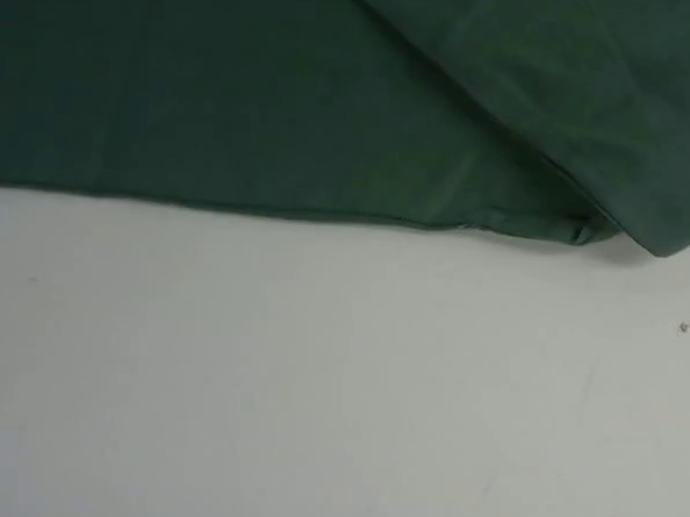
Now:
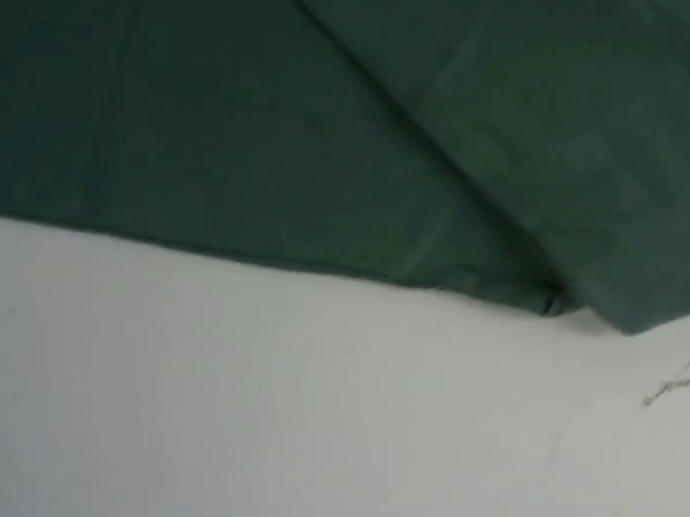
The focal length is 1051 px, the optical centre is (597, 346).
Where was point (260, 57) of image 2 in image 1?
[283, 14]
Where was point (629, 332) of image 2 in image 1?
[661, 254]
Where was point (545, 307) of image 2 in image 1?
[573, 236]
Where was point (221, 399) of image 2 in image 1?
[243, 356]
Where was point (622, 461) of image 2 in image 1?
[658, 392]
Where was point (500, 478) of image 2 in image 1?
[532, 417]
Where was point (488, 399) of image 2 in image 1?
[518, 337]
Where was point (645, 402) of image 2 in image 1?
[680, 330]
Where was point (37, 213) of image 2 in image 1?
[58, 182]
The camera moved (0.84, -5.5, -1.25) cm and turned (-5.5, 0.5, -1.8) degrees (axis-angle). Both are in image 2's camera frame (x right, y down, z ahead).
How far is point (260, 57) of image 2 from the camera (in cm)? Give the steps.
Same point in image 1: (283, 14)
Lens distortion: small
Without the rotation = (283, 14) rotated by (5.5, -0.5, 1.8) degrees = (274, -112)
Shift in y = -112 - 57 = -169 px
Pixels from centre = -112 - 346 = -458 px
Depth = (focal length × move down - pixels from centre × move ahead) / shift = (1051 × (-5.5) - (-458) × (-1.25)) / (-169) = (-5780.5 - 572.5) / (-169) = -6353 / (-169) = 37.6 cm
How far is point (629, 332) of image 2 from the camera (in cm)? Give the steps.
Same point in image 1: (661, 254)
Lens distortion: small
Without the rotation = (661, 254) rotated by (5.5, -0.5, 1.8) degrees = (657, 153)
Shift in y = 153 - 332 = -179 px
Pixels from centre = 153 - 346 = -193 px
Depth = (focal length × move down - pixels from centre × move ahead) / shift = (1051 × (-5.5) - (-193) × (-1.25)) / (-179) = (-5780.5 - 241.25) / (-179) = -6021.75 / (-179) = 33.6 cm
